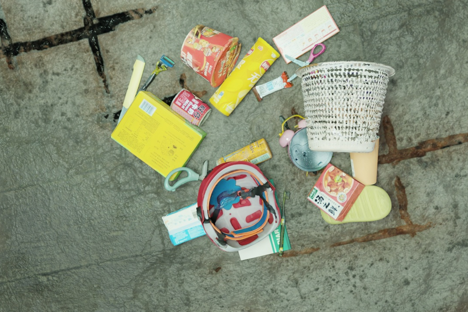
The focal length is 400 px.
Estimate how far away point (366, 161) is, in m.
1.000
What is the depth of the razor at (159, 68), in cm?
109.3
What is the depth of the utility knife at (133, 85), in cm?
110.6
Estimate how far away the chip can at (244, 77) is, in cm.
104.2
